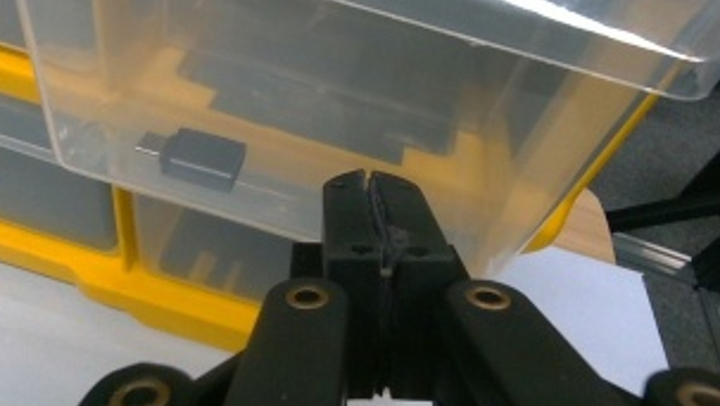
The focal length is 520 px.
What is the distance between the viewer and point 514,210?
0.14 meters

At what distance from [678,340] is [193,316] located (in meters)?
1.24

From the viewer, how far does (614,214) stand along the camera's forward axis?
4.045 feet

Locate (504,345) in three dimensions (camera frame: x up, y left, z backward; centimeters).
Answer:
(-1.7, -1.7, -6.5)

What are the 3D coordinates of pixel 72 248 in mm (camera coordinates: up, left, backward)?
(-19, 123, -211)

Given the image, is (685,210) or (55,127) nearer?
(55,127)

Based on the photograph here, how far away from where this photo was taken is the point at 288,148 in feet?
0.48

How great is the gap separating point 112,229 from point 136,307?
0.04m

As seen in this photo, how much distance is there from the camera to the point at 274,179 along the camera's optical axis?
15.1cm

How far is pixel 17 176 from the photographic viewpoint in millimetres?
185

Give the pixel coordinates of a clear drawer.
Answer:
(348,58)

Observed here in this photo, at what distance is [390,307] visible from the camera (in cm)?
8.3

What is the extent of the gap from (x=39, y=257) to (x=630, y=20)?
22.3 centimetres

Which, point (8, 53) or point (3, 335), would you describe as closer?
point (8, 53)

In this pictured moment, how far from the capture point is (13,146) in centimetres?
15.5

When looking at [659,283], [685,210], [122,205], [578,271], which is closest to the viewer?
[122,205]

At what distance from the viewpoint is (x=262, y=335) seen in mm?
64

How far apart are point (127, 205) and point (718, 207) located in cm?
128.5
